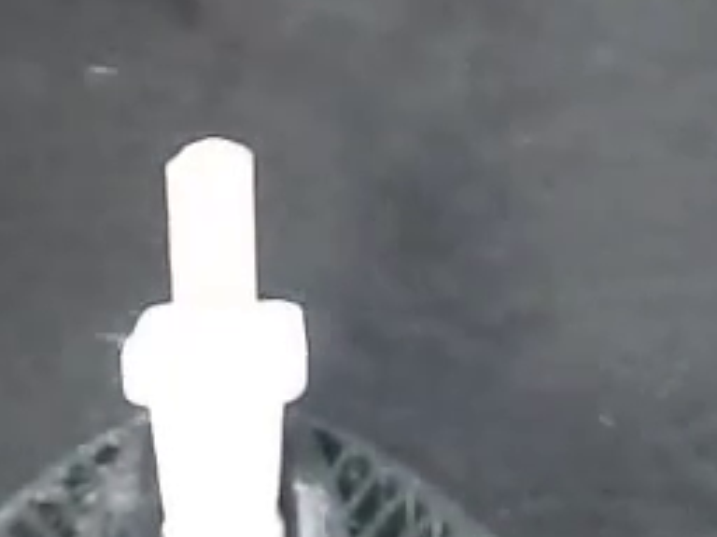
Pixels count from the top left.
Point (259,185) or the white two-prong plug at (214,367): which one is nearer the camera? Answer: The nearer one is the white two-prong plug at (214,367).
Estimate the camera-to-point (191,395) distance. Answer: I'd estimate 11.7 cm.
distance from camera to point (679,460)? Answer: Roughly 15.1 cm from the viewpoint.
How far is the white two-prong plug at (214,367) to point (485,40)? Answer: roughly 5.7 cm
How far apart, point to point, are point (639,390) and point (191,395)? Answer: Somewhere around 5.9 cm.
